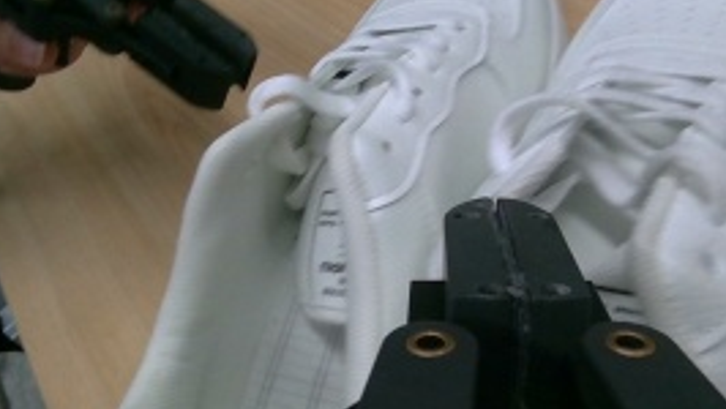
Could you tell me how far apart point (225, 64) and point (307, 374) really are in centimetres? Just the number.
12.7
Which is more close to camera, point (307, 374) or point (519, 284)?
point (519, 284)
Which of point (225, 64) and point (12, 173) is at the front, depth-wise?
point (225, 64)
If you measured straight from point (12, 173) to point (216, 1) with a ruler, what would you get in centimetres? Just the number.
17.3
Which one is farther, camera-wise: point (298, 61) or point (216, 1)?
point (216, 1)
